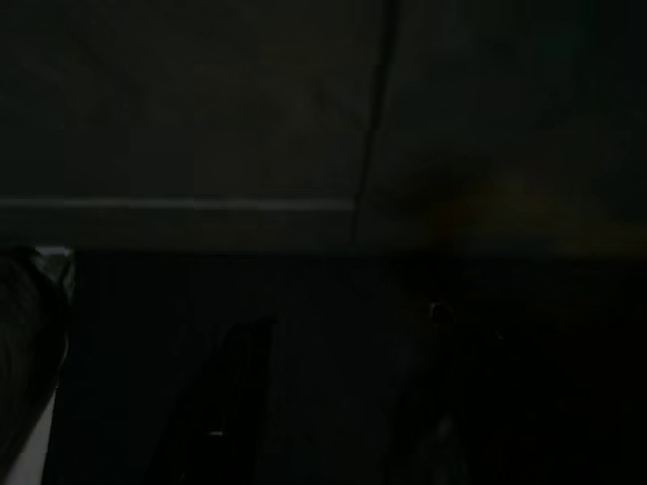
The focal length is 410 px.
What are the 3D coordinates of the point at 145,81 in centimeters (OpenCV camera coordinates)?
(-7.9, -6.9, 17.4)

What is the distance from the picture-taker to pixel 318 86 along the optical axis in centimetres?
17.3

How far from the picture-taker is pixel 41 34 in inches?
5.87

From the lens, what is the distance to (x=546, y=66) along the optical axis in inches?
6.07

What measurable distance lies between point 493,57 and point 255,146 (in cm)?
13.1

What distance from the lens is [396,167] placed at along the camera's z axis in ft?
0.833

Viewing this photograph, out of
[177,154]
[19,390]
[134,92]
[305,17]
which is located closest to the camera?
[305,17]

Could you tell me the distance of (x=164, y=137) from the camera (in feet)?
0.736

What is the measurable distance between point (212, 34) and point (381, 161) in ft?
0.416

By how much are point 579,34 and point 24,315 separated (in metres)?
0.676

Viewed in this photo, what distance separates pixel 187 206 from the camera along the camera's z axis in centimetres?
35.4

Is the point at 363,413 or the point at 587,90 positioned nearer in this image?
the point at 587,90

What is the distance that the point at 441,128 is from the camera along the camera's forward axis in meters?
0.204

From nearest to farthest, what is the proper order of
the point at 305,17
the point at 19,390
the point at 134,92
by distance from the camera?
1. the point at 305,17
2. the point at 134,92
3. the point at 19,390

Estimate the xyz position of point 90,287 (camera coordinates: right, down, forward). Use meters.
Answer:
(-0.360, 0.069, 0.613)

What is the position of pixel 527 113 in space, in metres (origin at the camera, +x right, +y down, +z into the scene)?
(0.091, -0.059, 0.186)

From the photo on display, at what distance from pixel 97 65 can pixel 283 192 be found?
16.0cm

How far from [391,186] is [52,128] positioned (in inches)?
8.16

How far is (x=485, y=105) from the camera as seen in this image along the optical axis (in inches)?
7.17

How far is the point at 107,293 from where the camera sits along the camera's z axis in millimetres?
610

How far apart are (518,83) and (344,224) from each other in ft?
0.832

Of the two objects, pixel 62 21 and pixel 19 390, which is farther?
pixel 19 390
